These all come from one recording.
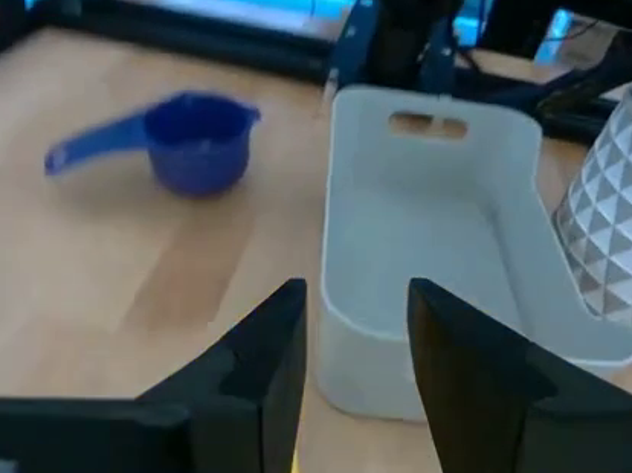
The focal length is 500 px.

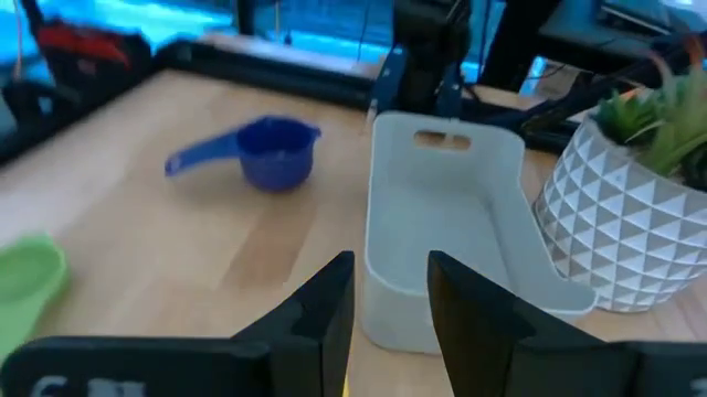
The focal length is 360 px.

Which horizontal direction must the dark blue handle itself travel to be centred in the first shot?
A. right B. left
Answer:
A
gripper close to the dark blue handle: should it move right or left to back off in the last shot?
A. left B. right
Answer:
B
